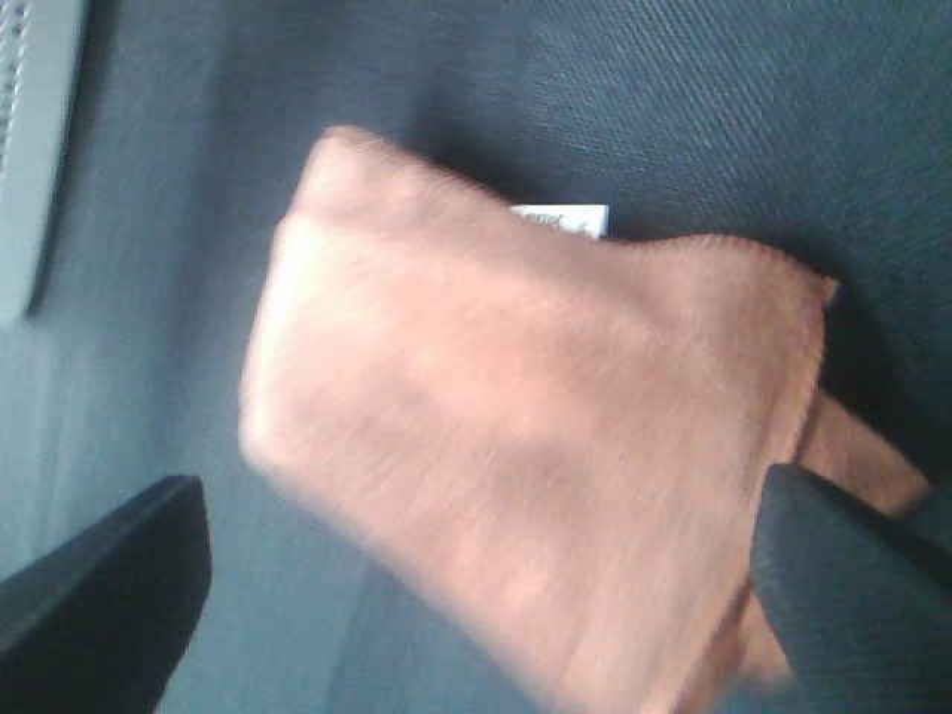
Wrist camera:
Centering the claw on the small white tag means moving it 3.4 centimetres right and 2.6 centimetres up.
Projected onto the approach axis, the distance from the fingertips to the small white tag comes to 11.0 centimetres.
